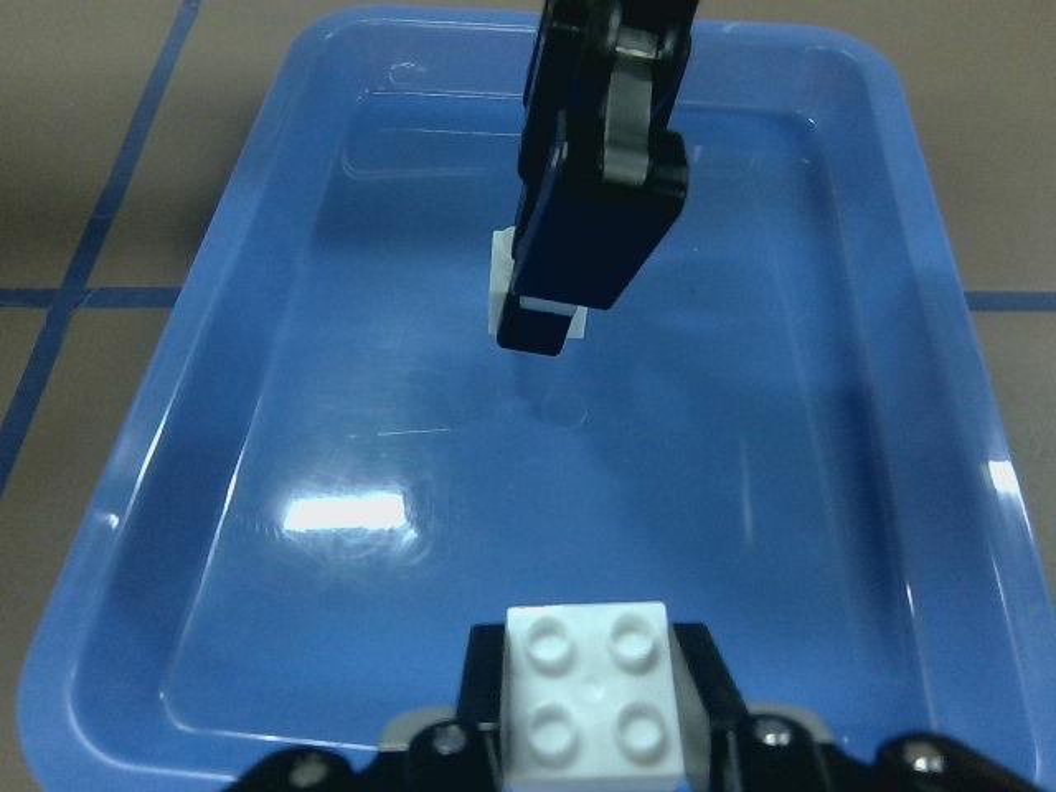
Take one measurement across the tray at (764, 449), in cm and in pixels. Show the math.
Real size ≈ 26.3 cm
Edges: (137, 400), (990, 395)
Size in pixels = √((990 − 137)² + (400 − 395)²) = 853 px
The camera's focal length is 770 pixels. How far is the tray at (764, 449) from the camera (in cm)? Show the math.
Depth = focal length × real size ÷ size in pixels = 770 × 26.3 ÷ 853 = 23.7 cm
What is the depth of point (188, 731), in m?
0.21
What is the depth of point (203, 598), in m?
0.23
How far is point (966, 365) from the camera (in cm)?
24.2
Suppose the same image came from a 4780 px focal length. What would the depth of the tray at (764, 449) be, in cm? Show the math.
Depth = focal length × real size ÷ size in pixels = 4780 × 26.3 ÷ 853 = 147.4 cm
